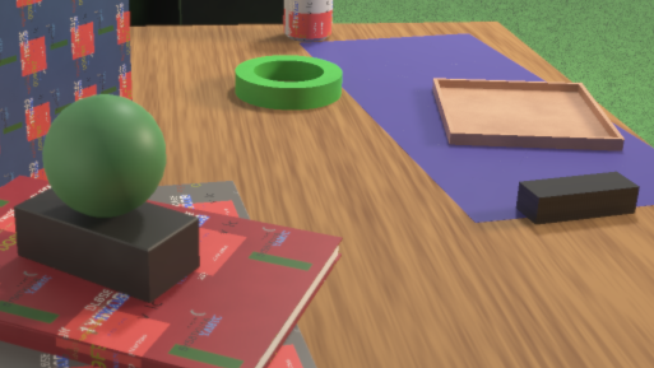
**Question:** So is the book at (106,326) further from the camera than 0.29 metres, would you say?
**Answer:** yes

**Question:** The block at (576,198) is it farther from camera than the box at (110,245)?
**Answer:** yes

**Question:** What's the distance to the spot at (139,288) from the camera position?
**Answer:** 0.506 metres

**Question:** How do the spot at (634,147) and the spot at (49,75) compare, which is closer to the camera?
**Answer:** the spot at (49,75)

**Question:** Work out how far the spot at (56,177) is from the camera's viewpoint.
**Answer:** 0.494 metres

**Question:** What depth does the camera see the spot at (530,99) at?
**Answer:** 1.041 metres

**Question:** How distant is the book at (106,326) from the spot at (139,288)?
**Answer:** 0.030 metres

